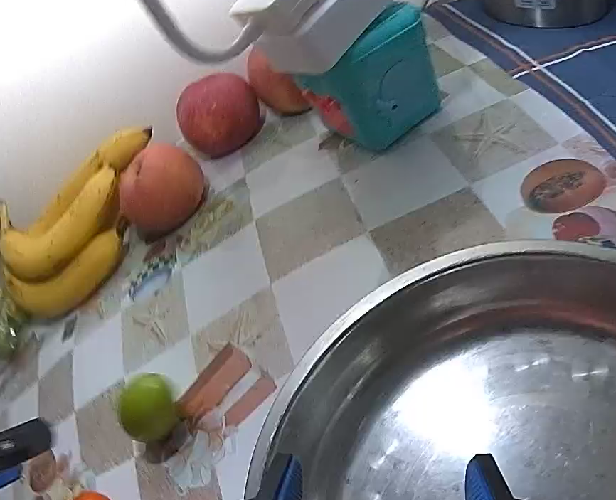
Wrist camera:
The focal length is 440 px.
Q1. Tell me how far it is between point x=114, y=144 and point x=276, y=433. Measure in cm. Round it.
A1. 31 cm.

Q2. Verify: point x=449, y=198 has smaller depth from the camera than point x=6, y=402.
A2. Yep.

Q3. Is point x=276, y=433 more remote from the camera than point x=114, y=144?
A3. Nope.

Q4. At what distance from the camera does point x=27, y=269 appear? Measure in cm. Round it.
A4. 36 cm.

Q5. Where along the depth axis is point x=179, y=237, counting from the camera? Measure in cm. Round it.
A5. 35 cm.

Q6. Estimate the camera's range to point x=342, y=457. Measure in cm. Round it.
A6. 18 cm.

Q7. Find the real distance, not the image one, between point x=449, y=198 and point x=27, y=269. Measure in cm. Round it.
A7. 37 cm.

